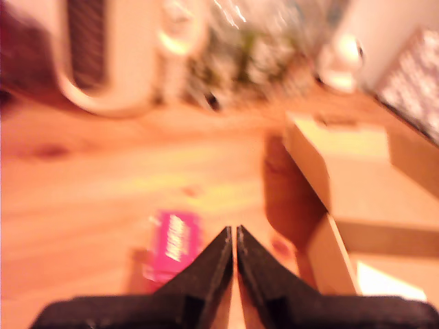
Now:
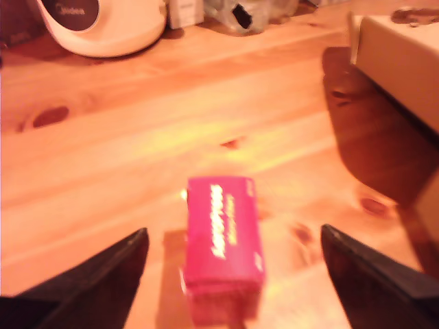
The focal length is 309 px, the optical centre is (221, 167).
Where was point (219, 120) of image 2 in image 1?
[184, 174]
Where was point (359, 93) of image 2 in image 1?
[287, 170]
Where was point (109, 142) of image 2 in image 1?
[98, 179]
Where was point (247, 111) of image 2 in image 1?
[205, 170]
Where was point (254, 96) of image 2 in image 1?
[213, 160]
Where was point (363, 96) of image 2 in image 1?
[290, 172]
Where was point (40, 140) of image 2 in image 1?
[43, 169]
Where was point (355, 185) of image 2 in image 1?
[272, 233]
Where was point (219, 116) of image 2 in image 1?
[184, 171]
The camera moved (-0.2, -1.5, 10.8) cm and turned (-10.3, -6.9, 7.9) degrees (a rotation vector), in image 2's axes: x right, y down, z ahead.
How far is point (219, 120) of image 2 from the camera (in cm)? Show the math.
In image 1: (184, 174)
Lens distortion: small
With the camera's turn undone = (184, 174) rotated by (10.3, 6.9, -7.9) degrees = (219, 121)
Parallax in y = 121 − 120 = 1 px, too small to triangulate
Depth by eye ≈ 31.9 cm
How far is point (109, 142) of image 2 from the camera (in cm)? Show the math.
In image 1: (98, 179)
Lens distortion: small
With the camera's turn undone = (98, 179) rotated by (10.3, 6.9, -7.9) degrees = (138, 138)
Parallax in x = 138 − 109 = 29 px
Pixels from centre = 138 − 221 = -83 px
Depth = (focal length × move right − pixels from centre × move ahead) / parallax = (309 × (-0.2) − (-83) × 10.8) / 29 = (-61.8 − (-896.4)) / 29 = 834.6 / 29 = 28.8 cm
